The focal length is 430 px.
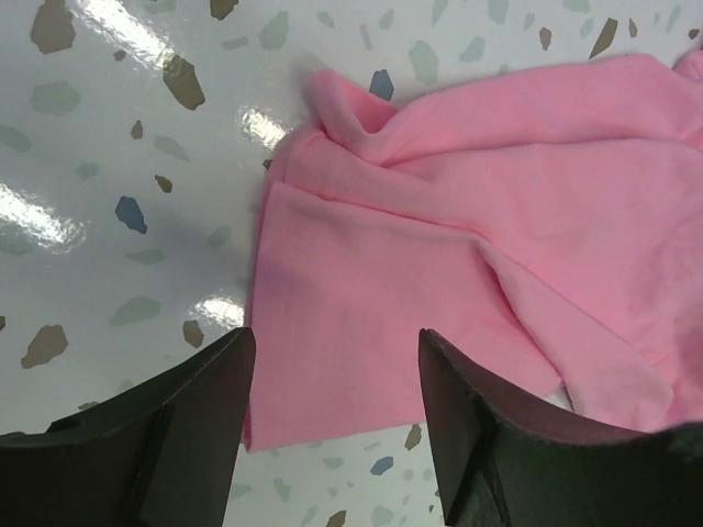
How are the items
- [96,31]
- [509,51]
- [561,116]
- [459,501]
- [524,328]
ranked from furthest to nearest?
[524,328] → [561,116] → [509,51] → [96,31] → [459,501]

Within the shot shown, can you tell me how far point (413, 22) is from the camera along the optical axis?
195 millimetres

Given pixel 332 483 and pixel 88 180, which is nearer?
pixel 88 180

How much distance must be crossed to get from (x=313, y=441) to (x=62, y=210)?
16.4cm

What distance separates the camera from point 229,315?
196mm

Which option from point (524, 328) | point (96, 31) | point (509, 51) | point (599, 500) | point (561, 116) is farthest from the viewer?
point (524, 328)

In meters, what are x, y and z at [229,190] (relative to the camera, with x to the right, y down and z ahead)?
(-0.055, -0.032, 0.181)

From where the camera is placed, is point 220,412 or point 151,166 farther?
point 151,166

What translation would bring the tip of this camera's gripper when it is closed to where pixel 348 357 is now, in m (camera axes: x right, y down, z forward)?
(0.003, 0.024, 0.080)

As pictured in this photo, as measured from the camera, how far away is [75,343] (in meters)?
0.17

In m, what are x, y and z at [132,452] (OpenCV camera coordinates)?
(-0.035, 0.029, 0.066)

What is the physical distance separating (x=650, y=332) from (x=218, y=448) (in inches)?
14.11

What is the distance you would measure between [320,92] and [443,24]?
7.5 centimetres

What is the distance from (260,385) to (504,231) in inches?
6.28

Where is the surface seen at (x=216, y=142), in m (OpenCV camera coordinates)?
(-0.058, -0.051, 0.175)

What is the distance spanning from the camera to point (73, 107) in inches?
5.97

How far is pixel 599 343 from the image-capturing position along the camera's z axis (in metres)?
0.32

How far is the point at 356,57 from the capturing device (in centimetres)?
18.8

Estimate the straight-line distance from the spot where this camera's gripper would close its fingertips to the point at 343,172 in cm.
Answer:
7.8

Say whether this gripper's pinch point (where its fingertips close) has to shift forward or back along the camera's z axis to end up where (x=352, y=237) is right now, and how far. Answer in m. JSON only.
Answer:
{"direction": "forward", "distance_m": 0.061}

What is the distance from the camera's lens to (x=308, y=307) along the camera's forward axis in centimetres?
21.1

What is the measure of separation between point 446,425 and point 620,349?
0.947 ft

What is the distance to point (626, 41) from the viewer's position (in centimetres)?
25.0

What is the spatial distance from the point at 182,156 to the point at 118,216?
3.5 centimetres

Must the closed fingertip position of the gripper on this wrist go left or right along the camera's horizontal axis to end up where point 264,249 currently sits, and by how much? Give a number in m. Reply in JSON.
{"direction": "left", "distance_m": 0.034}

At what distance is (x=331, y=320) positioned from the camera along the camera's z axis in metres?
0.22

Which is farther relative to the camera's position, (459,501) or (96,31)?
(96,31)
